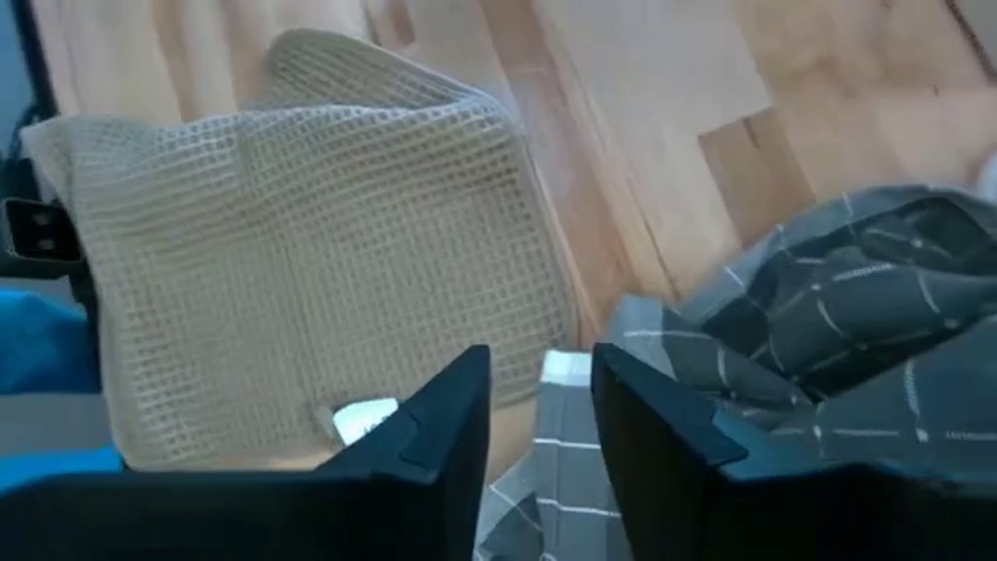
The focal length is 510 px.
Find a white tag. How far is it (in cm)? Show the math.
Location: (362, 415)
Opposite edges: (338, 431), (393, 398)
Apparent span = √((393 - 338)² + (431 - 398)²) = 64 px
Actual span ≈ 4.2 cm
Distance from the camera = focal length · actual span / apparent span = 510 · 4.2 / 64 = 33.5 cm
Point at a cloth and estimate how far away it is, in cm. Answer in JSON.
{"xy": [313, 228], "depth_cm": 32.6}
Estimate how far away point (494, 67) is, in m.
0.309
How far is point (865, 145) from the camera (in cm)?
26.5
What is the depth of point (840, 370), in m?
0.245
